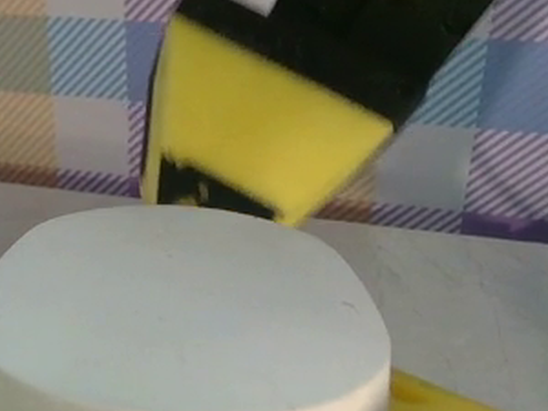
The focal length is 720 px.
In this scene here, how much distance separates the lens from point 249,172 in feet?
0.473

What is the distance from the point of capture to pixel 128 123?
76.9 cm

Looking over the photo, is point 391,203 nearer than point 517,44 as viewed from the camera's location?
No

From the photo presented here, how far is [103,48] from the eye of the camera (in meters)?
0.734

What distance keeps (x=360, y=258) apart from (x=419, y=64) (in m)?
0.472

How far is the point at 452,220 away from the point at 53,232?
0.718 metres

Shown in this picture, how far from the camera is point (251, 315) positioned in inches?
2.47

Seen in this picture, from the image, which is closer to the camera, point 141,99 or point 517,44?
point 517,44

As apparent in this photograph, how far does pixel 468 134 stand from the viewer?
72.2cm

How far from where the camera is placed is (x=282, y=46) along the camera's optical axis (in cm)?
16.7

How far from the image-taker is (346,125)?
160mm

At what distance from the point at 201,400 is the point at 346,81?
12.7 cm

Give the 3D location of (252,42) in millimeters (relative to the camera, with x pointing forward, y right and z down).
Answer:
(164, -5, -38)

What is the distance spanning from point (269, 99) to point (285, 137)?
10mm

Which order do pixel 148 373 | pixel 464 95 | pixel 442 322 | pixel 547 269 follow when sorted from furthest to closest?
1. pixel 464 95
2. pixel 547 269
3. pixel 442 322
4. pixel 148 373

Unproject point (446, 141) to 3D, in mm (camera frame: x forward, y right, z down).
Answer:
(728, 166, -64)

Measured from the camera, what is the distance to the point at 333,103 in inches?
6.39

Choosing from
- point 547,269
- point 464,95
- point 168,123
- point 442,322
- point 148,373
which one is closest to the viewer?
point 148,373

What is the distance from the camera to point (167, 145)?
5.56 inches

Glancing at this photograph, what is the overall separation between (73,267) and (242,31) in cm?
11.0

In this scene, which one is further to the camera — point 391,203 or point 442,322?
point 391,203

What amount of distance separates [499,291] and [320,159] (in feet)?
1.599

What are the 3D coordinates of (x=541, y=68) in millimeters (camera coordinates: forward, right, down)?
(686, 242, -127)
